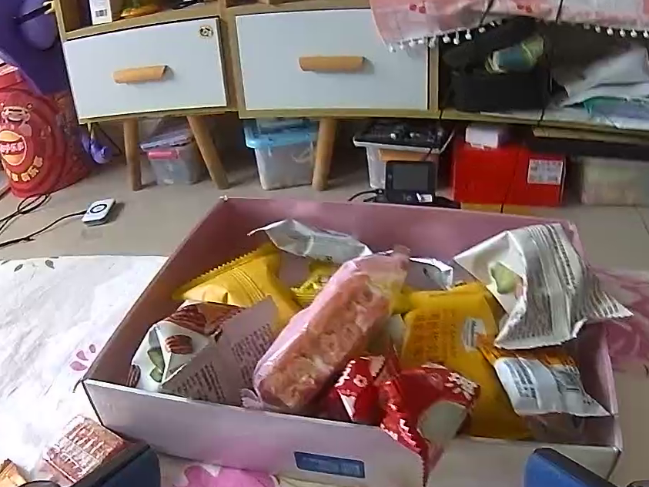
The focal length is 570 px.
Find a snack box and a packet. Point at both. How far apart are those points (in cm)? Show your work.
Snack box: at (338, 453), depth ≈ 24.4 cm
Packet: at (530, 269), depth ≈ 27.0 cm
Offset across the image ≈ 12.4 cm
Depth offset = 27.0 - 24.4 = 2.6 cm
Distance = √(offset across the image² + depth offset²) = √(12.4² + 2.6²) = 12.7 cm
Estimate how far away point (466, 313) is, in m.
0.29
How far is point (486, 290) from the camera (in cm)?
31.0
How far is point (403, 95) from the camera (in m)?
1.03
